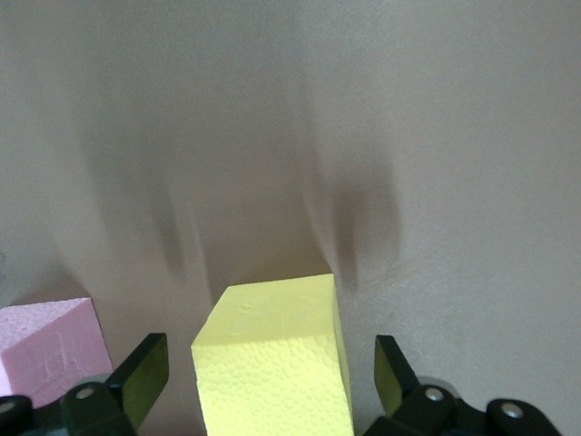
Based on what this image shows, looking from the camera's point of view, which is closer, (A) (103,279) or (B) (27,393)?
(B) (27,393)

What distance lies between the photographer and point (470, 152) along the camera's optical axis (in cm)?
16.8

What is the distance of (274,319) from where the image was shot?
148 mm

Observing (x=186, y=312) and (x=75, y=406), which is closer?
(x=75, y=406)

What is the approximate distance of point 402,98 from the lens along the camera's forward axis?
16.6 cm

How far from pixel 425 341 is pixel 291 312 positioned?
87 mm

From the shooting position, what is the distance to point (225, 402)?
0.137 metres

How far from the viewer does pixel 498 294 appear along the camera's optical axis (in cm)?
18.1

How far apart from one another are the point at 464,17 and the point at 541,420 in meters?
0.157

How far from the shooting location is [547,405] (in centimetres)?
19.2

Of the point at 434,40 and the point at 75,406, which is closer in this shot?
the point at 75,406

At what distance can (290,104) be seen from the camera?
172 mm

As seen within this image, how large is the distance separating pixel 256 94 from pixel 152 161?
65mm

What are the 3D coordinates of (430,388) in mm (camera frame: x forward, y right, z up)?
(106, 42, -51)

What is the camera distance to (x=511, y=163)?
16.7 centimetres

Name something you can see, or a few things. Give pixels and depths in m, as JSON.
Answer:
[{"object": "yellow block", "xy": [272, 359], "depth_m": 0.133}]

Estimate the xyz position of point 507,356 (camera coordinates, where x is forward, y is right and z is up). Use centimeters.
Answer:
(18.8, 11.6, -7.2)

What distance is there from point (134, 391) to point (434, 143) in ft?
0.535
